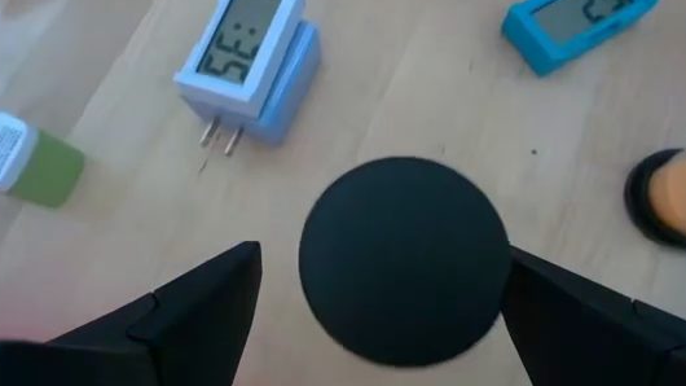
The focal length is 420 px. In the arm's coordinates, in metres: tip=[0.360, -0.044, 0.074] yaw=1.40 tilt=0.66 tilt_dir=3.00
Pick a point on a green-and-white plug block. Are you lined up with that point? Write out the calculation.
Green-and-white plug block: pixel (3, 157)
Going straight down, the gripper lands at: (375, 261)
Offset right in the image ≈ -0.150 m
Offset up in the image ≈ 0.049 m
Image right, in the arm's axes = (cos(yaw), sin(yaw)) = (cos(1.40), sin(1.40)) = (0.170, 0.985)
Image up, in the arm's axes = (-sin(yaw), cos(yaw)) = (-0.985, 0.170)
Move = offset right × image right + offset up × image up = -0.150 × (0.170, 0.985) + 0.049 × (-0.985, 0.170) = (-0.074, -0.139) m
Target = tip + move = (0.360, -0.044) + (-0.074, -0.139) = (0.286, -0.183) m
Length of the move = √((-0.074)² + (-0.139)²) = 0.157 m
Lined up (within 0.02 m)? 0.157 ≥ 0.02, so no
